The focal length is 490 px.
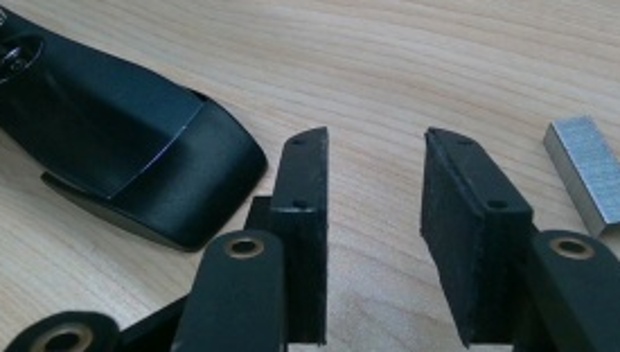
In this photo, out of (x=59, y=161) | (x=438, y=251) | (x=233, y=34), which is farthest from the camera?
(x=233, y=34)

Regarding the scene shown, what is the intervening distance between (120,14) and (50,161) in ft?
0.299

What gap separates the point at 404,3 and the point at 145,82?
4.22 inches

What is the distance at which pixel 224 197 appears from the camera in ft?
0.491

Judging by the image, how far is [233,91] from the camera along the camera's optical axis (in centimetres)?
18.2

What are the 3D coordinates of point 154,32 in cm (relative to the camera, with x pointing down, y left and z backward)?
(-6.1, 6.6, -20.7)

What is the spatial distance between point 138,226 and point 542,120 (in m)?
0.130

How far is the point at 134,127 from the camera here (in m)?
0.158

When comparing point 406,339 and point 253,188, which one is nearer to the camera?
point 406,339

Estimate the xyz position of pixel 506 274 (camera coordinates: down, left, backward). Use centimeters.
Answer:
(1.5, -3.0, -7.4)

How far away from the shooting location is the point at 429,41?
7.20 inches

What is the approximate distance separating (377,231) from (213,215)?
4.8cm

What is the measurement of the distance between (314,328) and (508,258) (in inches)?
1.25

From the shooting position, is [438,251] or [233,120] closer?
[438,251]

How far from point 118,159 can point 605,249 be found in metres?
0.132

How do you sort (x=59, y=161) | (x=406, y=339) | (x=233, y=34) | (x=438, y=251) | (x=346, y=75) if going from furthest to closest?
(x=233, y=34)
(x=346, y=75)
(x=59, y=161)
(x=406, y=339)
(x=438, y=251)

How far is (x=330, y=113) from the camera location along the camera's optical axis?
0.556 ft

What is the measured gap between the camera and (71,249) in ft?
0.504

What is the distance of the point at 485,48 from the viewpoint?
177 mm

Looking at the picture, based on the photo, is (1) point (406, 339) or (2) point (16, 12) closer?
(1) point (406, 339)

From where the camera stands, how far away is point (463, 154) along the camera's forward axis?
87 mm

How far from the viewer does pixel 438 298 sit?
0.130 metres

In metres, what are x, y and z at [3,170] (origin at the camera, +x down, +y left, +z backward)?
(-0.002, 0.106, -0.175)
